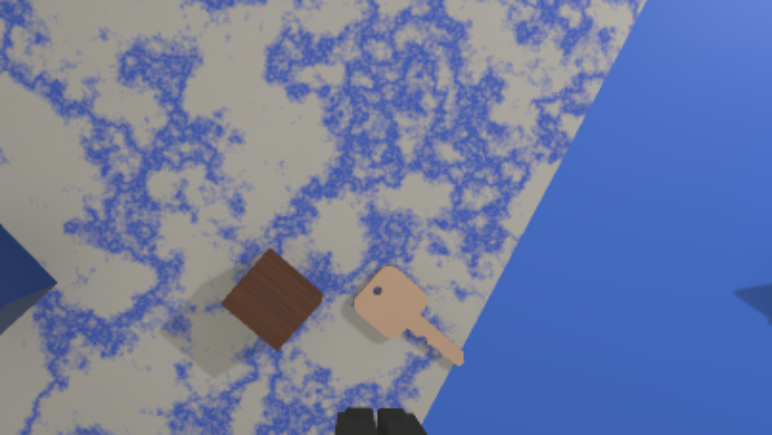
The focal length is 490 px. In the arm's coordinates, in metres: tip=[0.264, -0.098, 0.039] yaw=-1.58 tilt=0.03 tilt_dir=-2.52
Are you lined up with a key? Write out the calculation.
Key: at (401, 311)
Where the gripper would land: (354, 310)
Error right in the picture ≈ 0.020 m
Error up in the picture ≈ 0.000 m
Picture right, in the arm's axes = (cos(yaw), sin(yaw)) = (cos(-1.58), sin(-1.58)) = (-0.009, -1.000)
Picture up, in the arm's axes = (-sin(yaw), cos(yaw)) = (1.000, -0.009)
Move = error right · picture right + error up · picture up = 0.020 · (-0.009, -1.000) + 0.000 · (1.000, -0.009) = (0.000, -0.020) m
Goal = tip + move = (0.264, -0.098) + (0.000, -0.020) = (0.264, -0.118) m
Distance to move = √(0.000² + (-0.020)²) = 0.02000 m
Lined up (within 0.02 m)? 0.02000 ≥ 0.02, so no
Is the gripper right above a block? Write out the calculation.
Block: at (272, 299)
Where the gripper would land: (354, 310)
Error right in the picture ≈ -0.034 m
Error up in the picture ≈ 0.008 m
Picture right, in the arm's axes = (cos(yaw), sin(yaw)) = (cos(-1.58), sin(-1.58)) = (-0.009, -1.000)
Picture up, in the arm's axes = (-sin(yaw), cos(yaw)) = (1.000, -0.009)
Move = error right · picture right + error up · picture up = -0.034 · (-0.009, -1.000) + 0.008 · (1.000, -0.009) = (0.008, 0.034) m
Goal = tip + move = (0.264, -0.098) + (0.008, 0.034) = (0.272, -0.064) m
Distance to move = √(0.008² + 0.034²) = 0.035 m
Lined up (within 0.02 m)? 0.035 ≥ 0.02, so no
